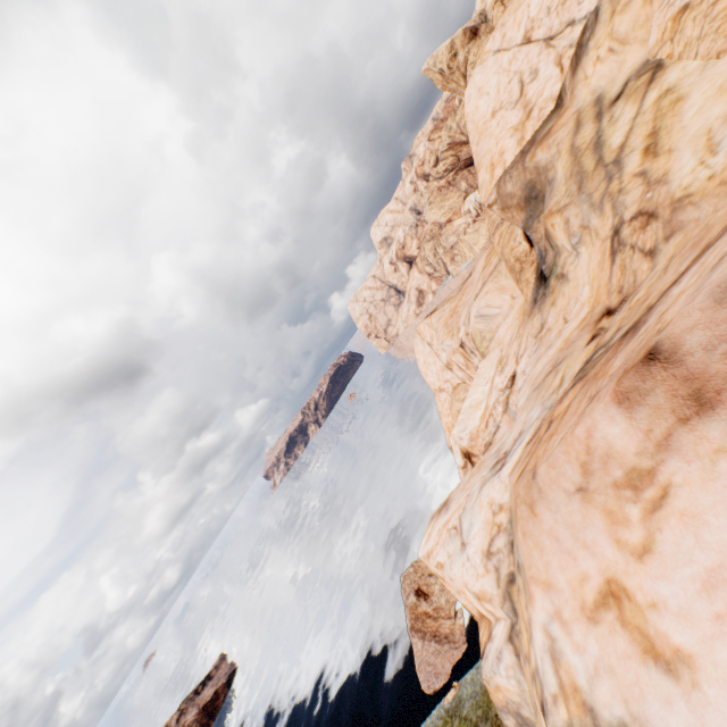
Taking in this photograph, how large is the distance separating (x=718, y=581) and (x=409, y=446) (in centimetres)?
7393

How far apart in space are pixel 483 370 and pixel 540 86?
52.2 ft

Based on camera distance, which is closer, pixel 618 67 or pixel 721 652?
pixel 721 652

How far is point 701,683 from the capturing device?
2283 millimetres

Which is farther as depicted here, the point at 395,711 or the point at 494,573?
the point at 395,711

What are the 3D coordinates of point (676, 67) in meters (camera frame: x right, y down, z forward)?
(7.45, -7.05, 8.66)

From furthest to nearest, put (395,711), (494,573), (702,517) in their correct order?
(395,711), (494,573), (702,517)

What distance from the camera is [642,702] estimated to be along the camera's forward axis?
260cm

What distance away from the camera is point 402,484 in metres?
66.2

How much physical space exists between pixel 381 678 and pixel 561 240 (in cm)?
4871

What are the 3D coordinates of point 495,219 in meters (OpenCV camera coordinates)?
(7.76, -8.43, 21.31)

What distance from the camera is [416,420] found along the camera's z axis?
79.9 meters

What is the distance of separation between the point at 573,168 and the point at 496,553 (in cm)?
1091

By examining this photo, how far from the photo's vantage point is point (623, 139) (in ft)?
30.6

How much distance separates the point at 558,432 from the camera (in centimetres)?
455

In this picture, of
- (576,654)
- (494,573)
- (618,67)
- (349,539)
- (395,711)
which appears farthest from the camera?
(349,539)

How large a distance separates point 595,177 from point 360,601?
60520 mm

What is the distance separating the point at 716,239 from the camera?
162 inches

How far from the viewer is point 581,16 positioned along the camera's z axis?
1777 cm

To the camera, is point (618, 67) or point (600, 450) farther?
point (618, 67)

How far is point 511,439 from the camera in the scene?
924 cm

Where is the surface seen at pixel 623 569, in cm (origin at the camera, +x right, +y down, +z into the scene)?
(218, 173, 305)

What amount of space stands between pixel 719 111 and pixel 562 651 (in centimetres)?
938
